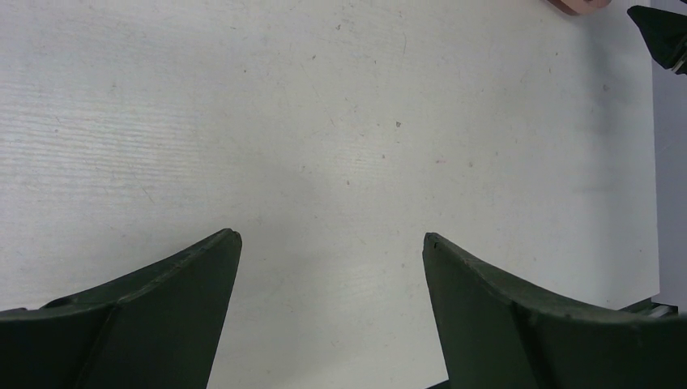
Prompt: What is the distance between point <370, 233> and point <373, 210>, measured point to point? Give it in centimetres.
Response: A straight line from point <370, 233> to point <373, 210> would be 1.8 centimetres long.

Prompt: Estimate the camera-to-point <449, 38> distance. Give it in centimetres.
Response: Along the camera's viewing axis, point <449, 38> is 32.0 centimetres out.

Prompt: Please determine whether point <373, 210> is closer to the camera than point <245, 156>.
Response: no

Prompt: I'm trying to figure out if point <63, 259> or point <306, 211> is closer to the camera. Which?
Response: Point <63, 259> and point <306, 211> differ in depth, and the closer of them is point <63, 259>.

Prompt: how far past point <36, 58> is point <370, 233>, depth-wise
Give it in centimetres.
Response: Relative to point <36, 58>, point <370, 233> is further back by 10.2 centimetres.

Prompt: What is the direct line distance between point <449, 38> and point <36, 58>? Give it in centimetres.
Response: Point <36, 58> lies at a distance from point <449, 38> of about 30.0 centimetres.

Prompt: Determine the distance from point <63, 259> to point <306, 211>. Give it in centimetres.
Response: A string stretched from point <63, 259> to point <306, 211> would measure 13.4 centimetres.

